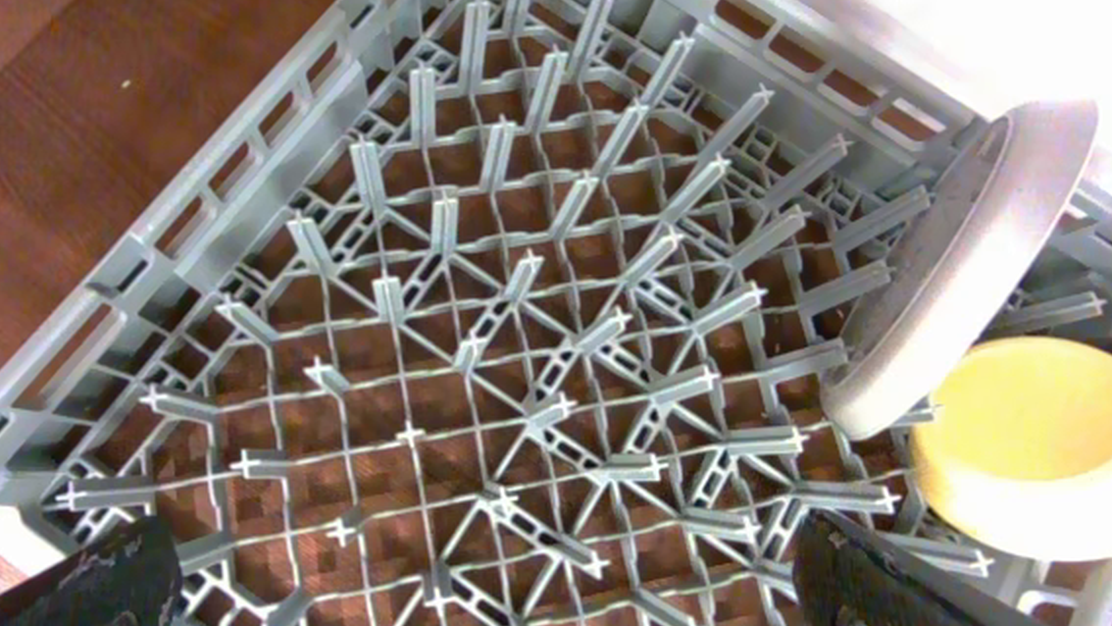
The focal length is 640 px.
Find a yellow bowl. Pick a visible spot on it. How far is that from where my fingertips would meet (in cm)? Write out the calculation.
Where the fingertips would meet: at (485, 548), depth ≈ 9.5 cm
Yellow bowl: at (1014, 452), depth ≈ 31.6 cm
Ahead = object depth - fingertip depth = 31.6 - 9.5 = 22.1 cm
Right of the fingertips ≈ 26.4 cm
Down from the fingertips ≈ 3.1 cm
Distance = sqrt(ahead^2 + right^2 + down^2) = sqrt(22.1^2 + 26.4^2 + 3.1^2) = 34.6 cm
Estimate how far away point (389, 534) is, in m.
0.37
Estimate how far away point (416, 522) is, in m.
0.37
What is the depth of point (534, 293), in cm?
40.0
